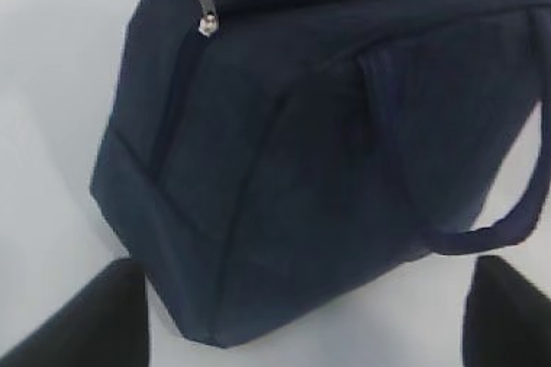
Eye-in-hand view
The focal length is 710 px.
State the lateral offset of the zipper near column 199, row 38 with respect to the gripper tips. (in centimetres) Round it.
Should be 4 centimetres left.
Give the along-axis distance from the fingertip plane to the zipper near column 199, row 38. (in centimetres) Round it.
I'd say 17 centimetres.
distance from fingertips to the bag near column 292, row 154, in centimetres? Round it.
16 centimetres in a straight line.
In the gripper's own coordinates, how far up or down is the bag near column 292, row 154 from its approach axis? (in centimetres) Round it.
The gripper should go 4 centimetres down.
